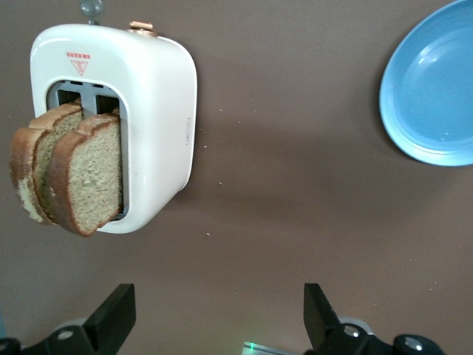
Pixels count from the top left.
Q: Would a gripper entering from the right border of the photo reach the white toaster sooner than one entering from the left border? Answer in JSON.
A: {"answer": "no"}
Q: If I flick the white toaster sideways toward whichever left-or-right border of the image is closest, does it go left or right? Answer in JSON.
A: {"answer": "left"}
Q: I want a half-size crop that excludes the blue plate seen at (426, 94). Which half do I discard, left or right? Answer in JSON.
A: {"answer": "right"}
